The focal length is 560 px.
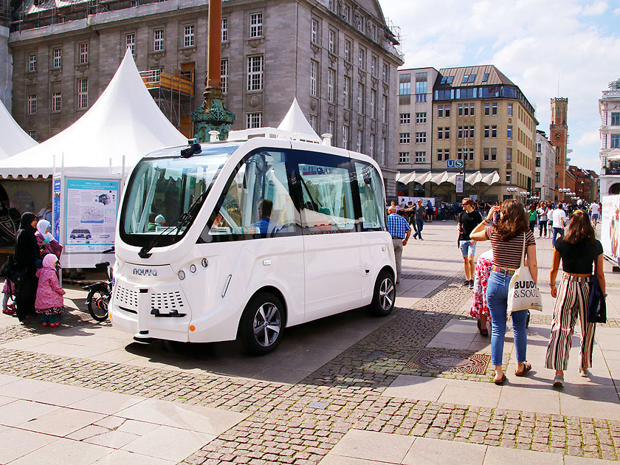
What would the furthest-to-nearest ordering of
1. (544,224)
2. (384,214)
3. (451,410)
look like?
(544,224) → (384,214) → (451,410)

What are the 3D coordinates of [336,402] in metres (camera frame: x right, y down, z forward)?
(0.25, 1.59, 5.28)

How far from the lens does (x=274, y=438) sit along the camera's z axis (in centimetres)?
447

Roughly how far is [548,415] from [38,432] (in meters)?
4.29

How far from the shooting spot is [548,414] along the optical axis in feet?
16.0

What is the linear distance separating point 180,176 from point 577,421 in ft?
16.6

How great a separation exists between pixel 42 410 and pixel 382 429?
3077mm

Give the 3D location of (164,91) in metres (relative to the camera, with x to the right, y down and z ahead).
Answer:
(-10.21, -9.91, 40.00)

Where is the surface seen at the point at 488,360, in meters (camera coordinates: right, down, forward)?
(2.11, 1.51, 6.61)

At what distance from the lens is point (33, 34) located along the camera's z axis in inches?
1876

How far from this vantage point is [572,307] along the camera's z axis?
556 cm

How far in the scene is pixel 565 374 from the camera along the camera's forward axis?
6077 mm

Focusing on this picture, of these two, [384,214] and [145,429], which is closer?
[145,429]

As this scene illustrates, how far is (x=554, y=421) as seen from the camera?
186 inches

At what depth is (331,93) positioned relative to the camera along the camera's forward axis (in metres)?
44.1

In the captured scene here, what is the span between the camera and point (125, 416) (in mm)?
5021

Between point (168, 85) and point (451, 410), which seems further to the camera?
point (168, 85)

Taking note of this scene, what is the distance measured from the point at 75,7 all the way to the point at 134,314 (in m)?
49.2

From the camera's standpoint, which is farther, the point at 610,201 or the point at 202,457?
the point at 610,201

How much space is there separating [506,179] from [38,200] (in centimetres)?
7042

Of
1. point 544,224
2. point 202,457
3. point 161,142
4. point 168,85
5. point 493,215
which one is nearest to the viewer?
point 202,457

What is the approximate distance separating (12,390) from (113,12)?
44.4 metres

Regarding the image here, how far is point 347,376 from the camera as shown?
241 inches
